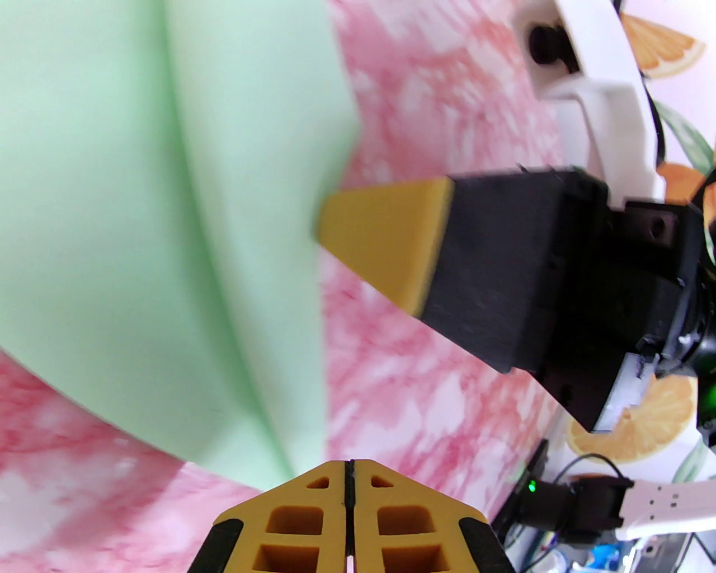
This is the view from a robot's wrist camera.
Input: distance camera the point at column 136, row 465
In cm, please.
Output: 8.3
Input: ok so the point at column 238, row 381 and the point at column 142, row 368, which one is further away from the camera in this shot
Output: point at column 238, row 381
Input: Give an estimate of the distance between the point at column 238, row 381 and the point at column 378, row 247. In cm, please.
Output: 5.7
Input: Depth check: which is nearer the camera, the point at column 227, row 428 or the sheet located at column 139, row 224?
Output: sheet located at column 139, row 224
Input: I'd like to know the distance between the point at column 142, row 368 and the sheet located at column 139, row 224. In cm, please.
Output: 3.7
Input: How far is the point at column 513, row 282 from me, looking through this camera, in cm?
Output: 9.1
